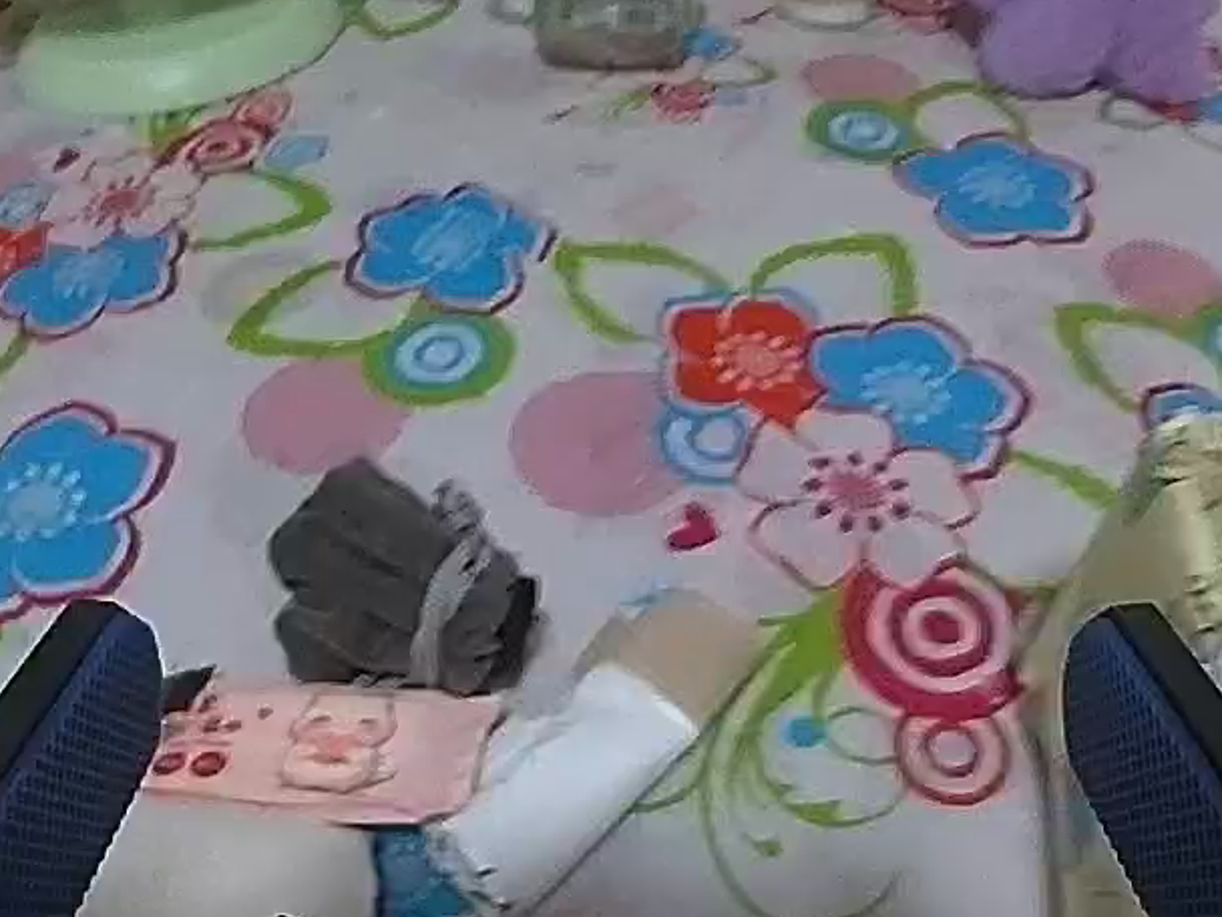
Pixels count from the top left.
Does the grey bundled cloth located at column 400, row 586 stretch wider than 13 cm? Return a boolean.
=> False
